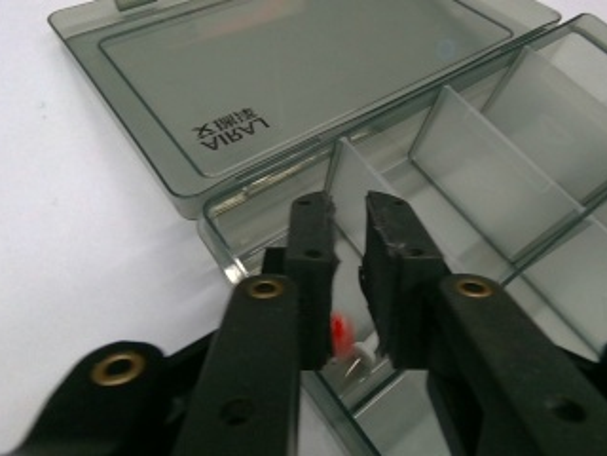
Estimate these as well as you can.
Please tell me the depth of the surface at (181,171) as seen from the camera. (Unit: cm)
15.3
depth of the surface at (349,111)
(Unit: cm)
18.5
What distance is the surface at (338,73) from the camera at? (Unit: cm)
19.8
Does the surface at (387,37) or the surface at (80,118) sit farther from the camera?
surface at (387,37)
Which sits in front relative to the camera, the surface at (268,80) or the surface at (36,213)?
surface at (36,213)
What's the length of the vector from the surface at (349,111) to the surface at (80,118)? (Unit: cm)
11.5
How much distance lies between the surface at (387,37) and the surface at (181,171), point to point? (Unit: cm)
13.5
